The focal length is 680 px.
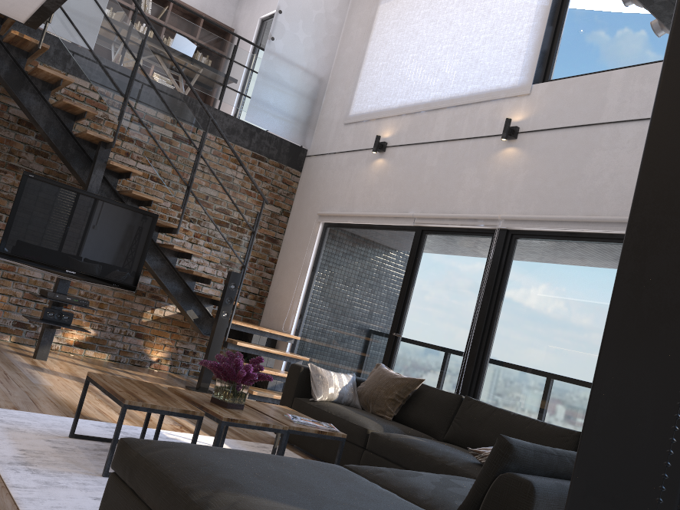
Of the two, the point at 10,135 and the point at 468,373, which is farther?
the point at 10,135

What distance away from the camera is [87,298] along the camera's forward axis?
6883 millimetres

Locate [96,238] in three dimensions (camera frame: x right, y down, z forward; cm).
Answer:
(-215, -14, 596)

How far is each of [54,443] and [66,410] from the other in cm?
89

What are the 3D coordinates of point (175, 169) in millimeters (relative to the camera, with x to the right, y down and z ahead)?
(-1533, -799, 6315)

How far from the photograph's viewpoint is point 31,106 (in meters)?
6.04

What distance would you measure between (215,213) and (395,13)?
3104 mm

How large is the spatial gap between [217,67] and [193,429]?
14.8 ft

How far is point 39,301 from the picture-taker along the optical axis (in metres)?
6.61

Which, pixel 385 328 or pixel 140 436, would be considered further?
pixel 385 328

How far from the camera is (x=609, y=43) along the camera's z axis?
17.4 ft

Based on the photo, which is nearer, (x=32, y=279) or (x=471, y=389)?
(x=471, y=389)

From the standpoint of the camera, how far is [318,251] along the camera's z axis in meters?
7.62

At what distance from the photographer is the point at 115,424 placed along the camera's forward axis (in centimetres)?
412

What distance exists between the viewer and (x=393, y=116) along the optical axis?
7129 millimetres

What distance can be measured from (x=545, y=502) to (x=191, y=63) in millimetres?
6443

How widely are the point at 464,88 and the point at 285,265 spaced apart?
9.68 ft

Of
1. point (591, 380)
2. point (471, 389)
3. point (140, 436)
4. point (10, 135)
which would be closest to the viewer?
point (140, 436)

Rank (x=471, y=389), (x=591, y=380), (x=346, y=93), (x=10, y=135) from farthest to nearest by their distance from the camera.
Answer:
(x=346, y=93) → (x=10, y=135) → (x=471, y=389) → (x=591, y=380)

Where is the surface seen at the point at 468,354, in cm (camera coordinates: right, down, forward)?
(102, 79, 541)

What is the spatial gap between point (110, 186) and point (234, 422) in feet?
12.7

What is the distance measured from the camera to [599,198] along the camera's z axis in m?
4.90

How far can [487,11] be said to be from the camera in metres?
6.41
